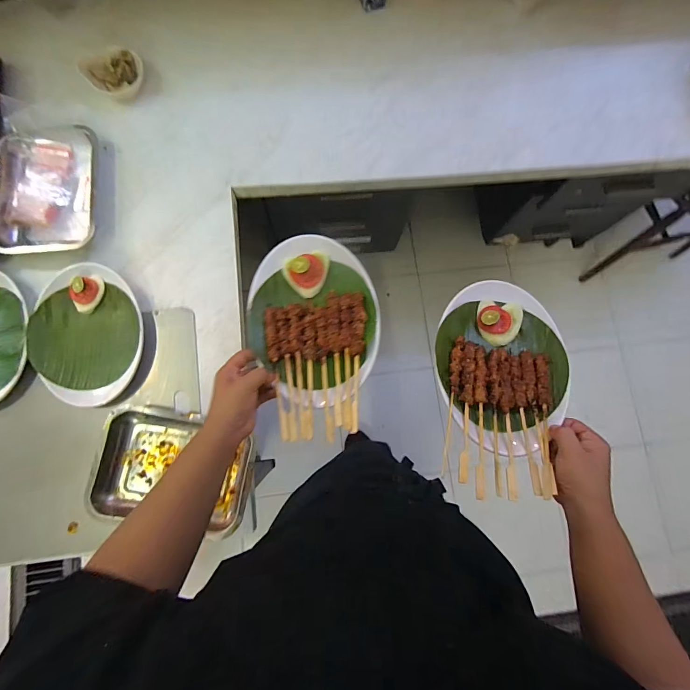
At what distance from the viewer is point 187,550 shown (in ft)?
1.314

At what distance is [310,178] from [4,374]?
2.219 feet

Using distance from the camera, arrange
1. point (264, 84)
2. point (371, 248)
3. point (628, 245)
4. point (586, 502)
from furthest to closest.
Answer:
point (628, 245), point (371, 248), point (264, 84), point (586, 502)

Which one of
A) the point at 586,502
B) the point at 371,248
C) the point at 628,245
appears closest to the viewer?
the point at 586,502

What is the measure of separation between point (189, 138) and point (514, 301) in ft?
2.329

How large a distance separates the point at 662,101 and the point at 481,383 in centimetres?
82.1

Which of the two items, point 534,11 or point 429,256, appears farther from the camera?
point 429,256

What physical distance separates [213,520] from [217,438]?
23.7 cm

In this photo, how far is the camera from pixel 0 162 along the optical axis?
0.681 metres

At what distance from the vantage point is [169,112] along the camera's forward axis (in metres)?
0.745

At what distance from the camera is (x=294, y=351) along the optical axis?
51.7cm

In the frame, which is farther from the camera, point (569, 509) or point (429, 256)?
point (429, 256)

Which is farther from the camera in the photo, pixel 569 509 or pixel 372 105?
pixel 372 105

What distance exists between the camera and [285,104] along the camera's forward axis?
2.480 ft

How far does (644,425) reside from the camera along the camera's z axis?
71.13 inches

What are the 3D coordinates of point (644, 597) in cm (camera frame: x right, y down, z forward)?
(31.6, 26.6, 38.1)

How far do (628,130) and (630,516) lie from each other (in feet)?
4.879

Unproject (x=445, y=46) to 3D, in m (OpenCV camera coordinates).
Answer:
(0.213, -0.633, 0.768)

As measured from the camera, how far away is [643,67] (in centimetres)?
78.9

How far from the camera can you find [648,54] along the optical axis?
794 millimetres

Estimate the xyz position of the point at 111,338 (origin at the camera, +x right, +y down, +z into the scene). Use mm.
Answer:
(-427, -12, 660)

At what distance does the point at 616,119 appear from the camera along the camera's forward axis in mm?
779

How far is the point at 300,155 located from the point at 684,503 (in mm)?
2188
